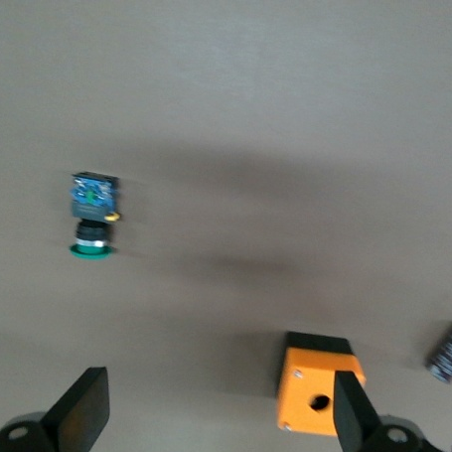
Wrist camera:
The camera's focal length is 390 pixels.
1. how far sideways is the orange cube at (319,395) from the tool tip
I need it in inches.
Estimate: 3.3 in right.
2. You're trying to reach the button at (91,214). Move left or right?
Should be left.
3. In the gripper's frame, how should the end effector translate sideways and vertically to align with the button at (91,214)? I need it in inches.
You'd move 5.2 in left and 2.4 in up.
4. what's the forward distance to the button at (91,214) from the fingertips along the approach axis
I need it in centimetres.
I'd say 19.7 cm.
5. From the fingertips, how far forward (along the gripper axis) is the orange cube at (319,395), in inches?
8.2 in along the approach axis.
